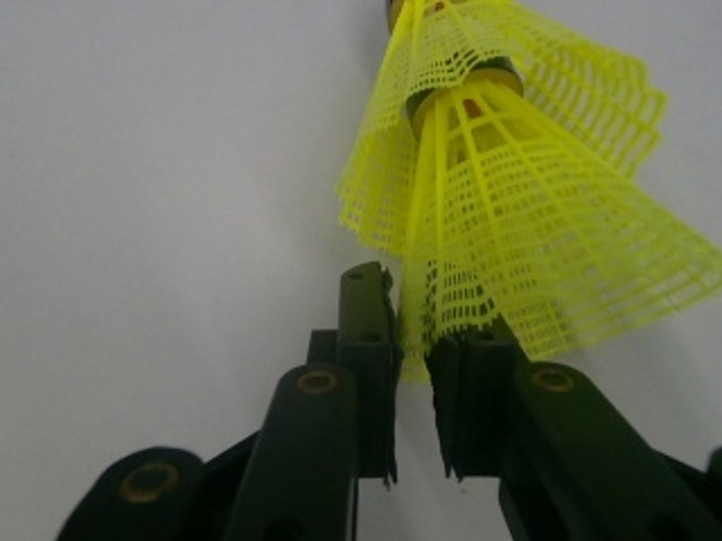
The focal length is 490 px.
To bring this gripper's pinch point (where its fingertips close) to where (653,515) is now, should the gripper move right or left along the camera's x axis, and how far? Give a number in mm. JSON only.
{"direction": "right", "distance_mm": 19}

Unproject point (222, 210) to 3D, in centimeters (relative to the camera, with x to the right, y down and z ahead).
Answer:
(-3.7, -1.6, 13.0)

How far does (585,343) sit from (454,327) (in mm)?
59

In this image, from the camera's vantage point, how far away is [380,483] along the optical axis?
11.8 centimetres

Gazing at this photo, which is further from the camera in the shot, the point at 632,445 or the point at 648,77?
the point at 648,77

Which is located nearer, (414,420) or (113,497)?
(113,497)

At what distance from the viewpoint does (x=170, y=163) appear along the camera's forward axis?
0.132 metres

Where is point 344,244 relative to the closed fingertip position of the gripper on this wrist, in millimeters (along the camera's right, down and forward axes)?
(-14, -13, 17)

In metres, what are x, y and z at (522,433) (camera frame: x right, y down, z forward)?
(0.022, 0.022, 0.066)

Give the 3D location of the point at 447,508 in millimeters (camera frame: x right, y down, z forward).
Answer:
(21, 57, 117)

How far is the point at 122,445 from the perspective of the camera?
0.117 metres

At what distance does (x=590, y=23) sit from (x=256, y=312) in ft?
0.425

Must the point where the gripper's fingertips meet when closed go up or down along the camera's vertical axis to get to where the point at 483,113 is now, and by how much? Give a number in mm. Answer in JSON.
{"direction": "up", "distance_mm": 31}

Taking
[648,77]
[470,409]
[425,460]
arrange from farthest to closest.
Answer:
[648,77]
[425,460]
[470,409]

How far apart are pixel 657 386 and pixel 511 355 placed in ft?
0.257

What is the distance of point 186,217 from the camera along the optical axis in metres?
0.129

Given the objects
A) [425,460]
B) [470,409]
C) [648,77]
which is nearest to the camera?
[470,409]

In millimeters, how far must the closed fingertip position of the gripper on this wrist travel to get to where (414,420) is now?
32

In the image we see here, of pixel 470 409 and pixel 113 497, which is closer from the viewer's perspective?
pixel 113 497

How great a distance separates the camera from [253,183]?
132mm

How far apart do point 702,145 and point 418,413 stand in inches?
4.41

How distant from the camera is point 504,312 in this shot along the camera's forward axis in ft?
0.254

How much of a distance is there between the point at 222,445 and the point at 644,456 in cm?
9.3

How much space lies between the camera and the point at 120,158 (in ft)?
0.432

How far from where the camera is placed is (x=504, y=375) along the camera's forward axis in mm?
73

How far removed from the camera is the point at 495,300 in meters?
0.074

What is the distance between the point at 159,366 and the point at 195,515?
0.074m
